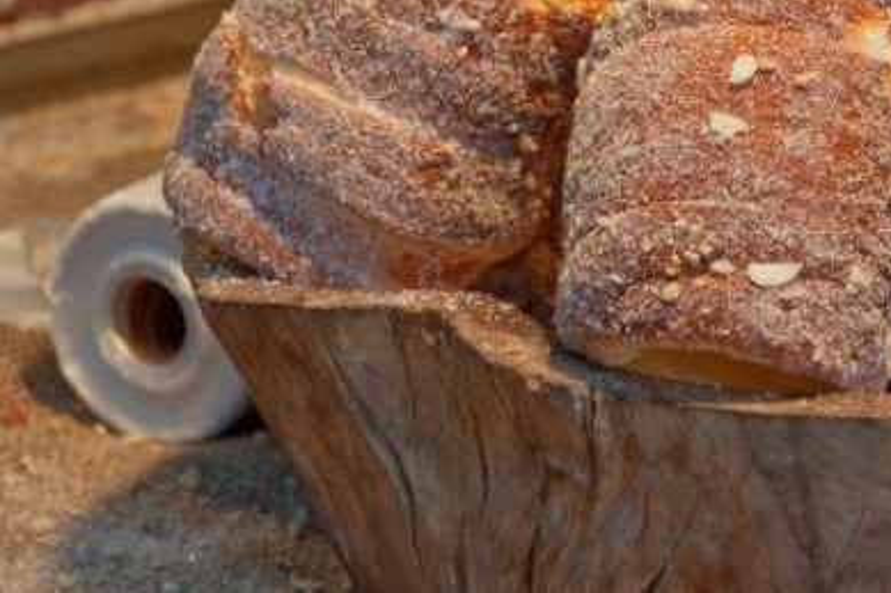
### What distance is the white plastic spool seen at [138, 323] from the camera at?
approximately 90.7 cm

